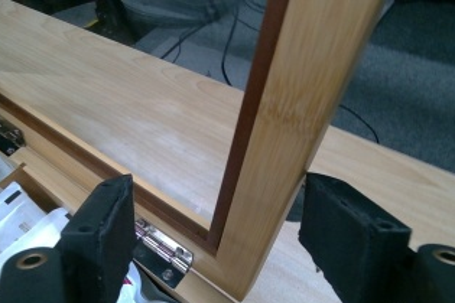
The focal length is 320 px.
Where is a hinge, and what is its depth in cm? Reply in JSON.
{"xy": [163, 256], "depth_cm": 15.3}
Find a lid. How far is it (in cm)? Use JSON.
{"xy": [214, 145], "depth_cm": 28.6}
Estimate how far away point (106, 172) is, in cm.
16.5
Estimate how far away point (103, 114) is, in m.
0.319
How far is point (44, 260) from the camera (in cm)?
6.5
